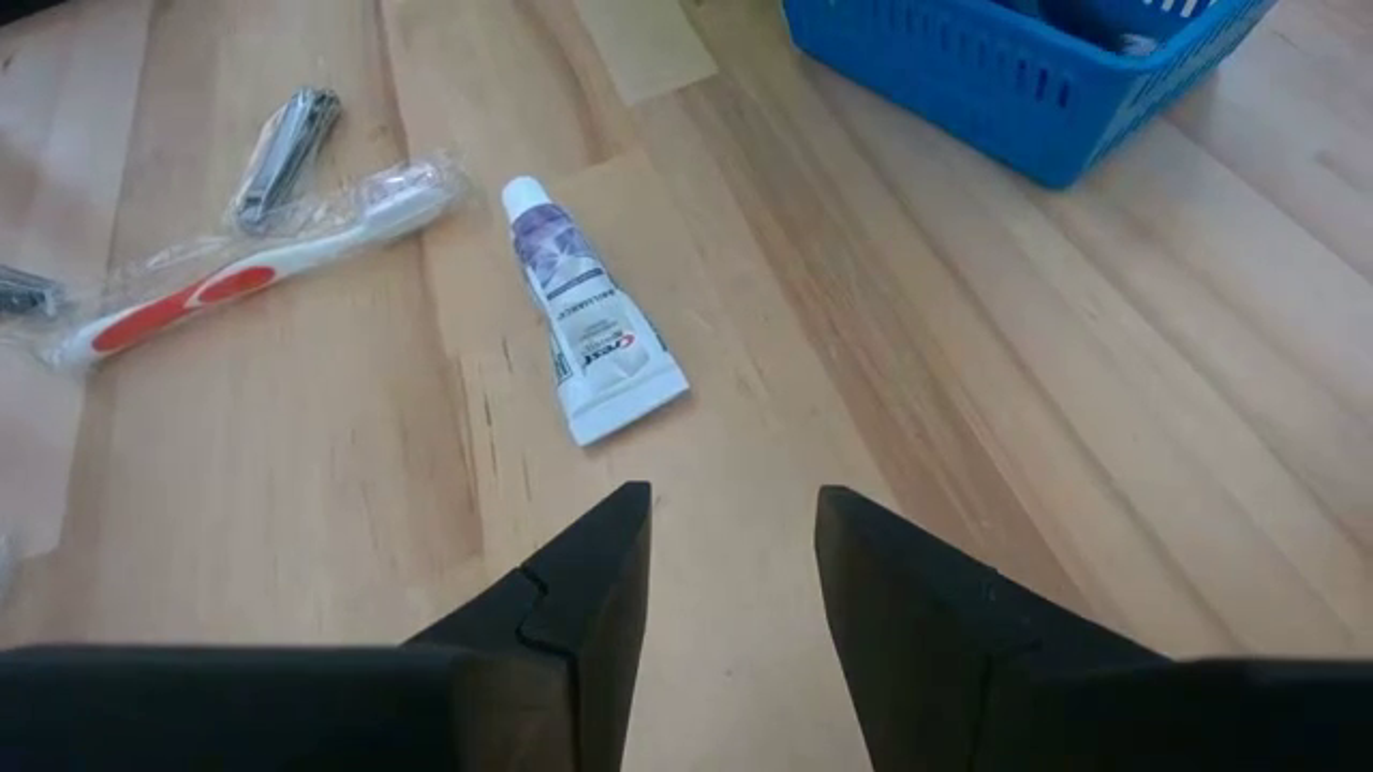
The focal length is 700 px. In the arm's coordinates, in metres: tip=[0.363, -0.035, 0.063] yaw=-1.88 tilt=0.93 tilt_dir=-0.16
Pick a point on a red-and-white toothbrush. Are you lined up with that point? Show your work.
Red-and-white toothbrush: at (239, 271)
Spot straight below the gripper: (783, 622)
Offset right in the image ~ -0.192 m
Offset up in the image ~ 0.132 m
Image right, in the arm's axes = (cos(yaw), sin(yaw)) = (cos(-1.88), sin(-1.88)) = (-0.304, -0.953)
Image up, in the arm's axes = (-sin(yaw), cos(yaw)) = (0.953, -0.304)
Move = offset right * image right + offset up * image up = -0.192 * (-0.304, -0.953) + 0.132 * (0.953, -0.304) = (0.184, 0.143) m
Target = tip + move = (0.363, -0.035) + (0.184, 0.143) = (0.547, 0.108) m
Distance to move = sqrt(0.184**2 + 0.143**2) = 0.233 m
Lined up (within 0.02 m)? 0.233 >= 0.02, so no
